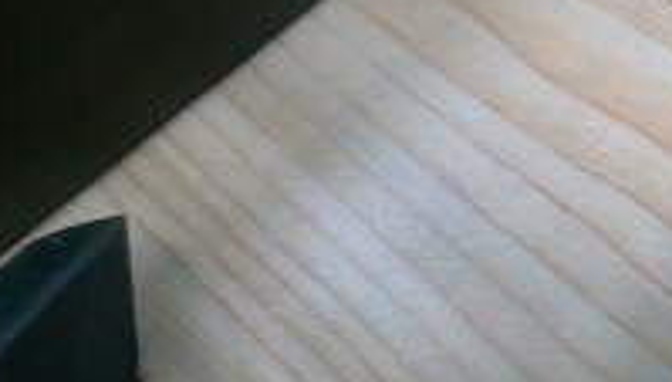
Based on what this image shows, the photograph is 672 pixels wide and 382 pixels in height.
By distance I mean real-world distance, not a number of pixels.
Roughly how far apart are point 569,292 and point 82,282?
0.219ft

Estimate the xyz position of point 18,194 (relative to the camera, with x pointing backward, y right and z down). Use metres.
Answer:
(-0.103, -0.044, 0.001)

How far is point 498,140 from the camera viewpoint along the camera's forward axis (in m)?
0.118

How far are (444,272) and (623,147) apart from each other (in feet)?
0.122

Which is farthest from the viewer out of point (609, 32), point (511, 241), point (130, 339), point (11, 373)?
point (609, 32)

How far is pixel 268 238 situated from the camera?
11.0 cm

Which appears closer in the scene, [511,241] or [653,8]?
[511,241]

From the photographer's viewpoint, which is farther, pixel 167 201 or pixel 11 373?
pixel 167 201

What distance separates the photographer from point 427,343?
101mm

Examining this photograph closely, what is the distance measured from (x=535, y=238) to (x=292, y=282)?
37 millimetres

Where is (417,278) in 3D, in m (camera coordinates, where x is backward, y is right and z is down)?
(-0.106, 0.012, 0.013)

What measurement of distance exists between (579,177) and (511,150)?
0.037ft

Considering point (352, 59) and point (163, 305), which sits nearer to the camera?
point (163, 305)

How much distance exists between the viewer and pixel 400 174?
0.379 feet

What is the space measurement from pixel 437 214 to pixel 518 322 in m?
0.020

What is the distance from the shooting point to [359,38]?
13.0 cm

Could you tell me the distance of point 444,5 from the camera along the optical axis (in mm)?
134

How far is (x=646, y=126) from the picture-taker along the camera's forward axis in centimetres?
11.9

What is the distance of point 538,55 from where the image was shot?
127mm

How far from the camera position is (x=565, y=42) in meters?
0.128

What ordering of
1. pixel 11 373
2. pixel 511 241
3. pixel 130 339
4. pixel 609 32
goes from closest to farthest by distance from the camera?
1. pixel 11 373
2. pixel 130 339
3. pixel 511 241
4. pixel 609 32

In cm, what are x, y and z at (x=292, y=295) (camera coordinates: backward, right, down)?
(-10.6, -0.6, 1.5)

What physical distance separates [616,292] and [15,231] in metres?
0.087
